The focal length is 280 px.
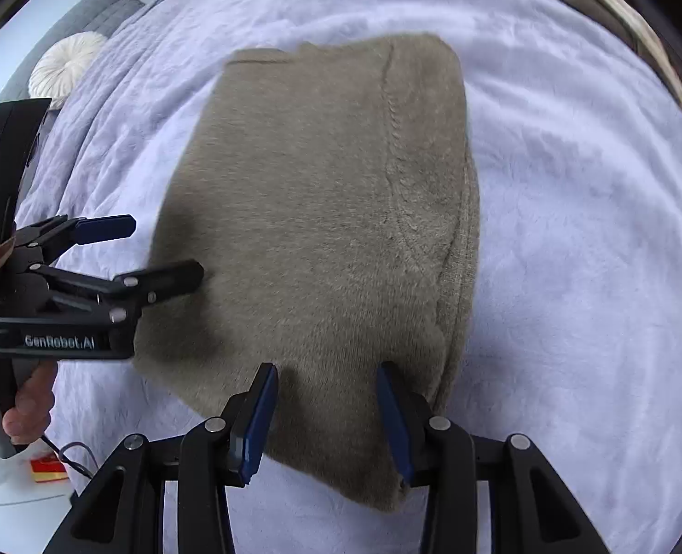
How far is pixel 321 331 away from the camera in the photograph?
0.132 meters

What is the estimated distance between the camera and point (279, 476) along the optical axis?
14.0 cm

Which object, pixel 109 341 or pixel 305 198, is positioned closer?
pixel 109 341

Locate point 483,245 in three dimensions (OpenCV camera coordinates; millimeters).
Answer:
(74, -17, 133)

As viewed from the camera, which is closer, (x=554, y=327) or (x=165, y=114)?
(x=554, y=327)

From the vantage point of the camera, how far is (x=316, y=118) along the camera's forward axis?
15.6cm

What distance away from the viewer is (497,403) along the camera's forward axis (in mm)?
118

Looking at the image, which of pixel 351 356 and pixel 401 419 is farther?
pixel 351 356

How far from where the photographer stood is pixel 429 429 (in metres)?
0.074

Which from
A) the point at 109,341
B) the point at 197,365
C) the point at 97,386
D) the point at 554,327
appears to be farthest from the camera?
the point at 97,386

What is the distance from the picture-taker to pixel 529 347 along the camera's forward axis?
0.382 ft

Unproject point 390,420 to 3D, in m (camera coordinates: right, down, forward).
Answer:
(0.019, 0.052, 0.093)

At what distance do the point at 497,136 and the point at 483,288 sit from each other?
0.300ft

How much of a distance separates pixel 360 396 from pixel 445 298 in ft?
0.201

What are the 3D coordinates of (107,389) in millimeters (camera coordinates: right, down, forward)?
(-259, 120, 214)

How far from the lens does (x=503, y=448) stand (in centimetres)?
6.6

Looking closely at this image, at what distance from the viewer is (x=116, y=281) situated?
0.303 feet

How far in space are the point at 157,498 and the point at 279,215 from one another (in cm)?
13.9

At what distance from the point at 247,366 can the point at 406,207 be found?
116 millimetres

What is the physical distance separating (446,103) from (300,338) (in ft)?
0.532

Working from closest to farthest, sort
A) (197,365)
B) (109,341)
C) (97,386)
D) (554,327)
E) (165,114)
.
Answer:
(109,341)
(554,327)
(197,365)
(97,386)
(165,114)

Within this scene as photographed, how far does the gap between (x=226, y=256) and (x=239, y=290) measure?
0.073 feet

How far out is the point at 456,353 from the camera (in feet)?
0.414
